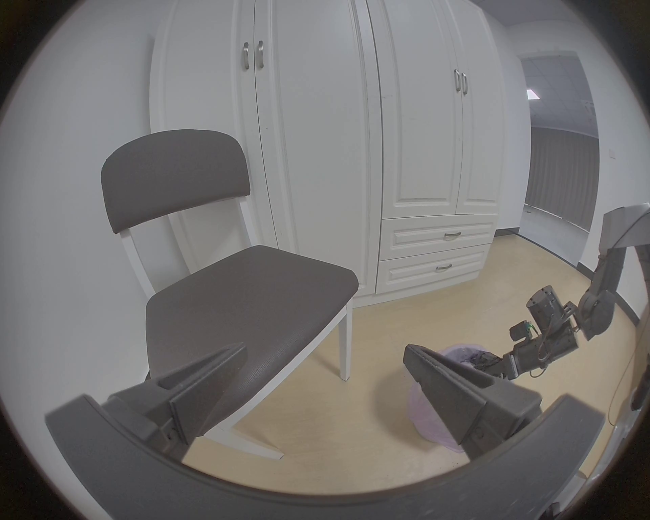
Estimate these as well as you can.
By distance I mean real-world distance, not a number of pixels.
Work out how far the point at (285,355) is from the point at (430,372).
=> ~18.5 cm.
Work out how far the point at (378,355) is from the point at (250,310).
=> ~56.0 cm.
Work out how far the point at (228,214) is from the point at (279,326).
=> ~47.6 cm.
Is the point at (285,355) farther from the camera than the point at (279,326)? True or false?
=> False.
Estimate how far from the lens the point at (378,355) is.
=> ~61.7 cm.
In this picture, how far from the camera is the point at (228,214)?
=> ~54.4 cm.
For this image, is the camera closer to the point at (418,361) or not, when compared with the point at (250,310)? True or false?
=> True.
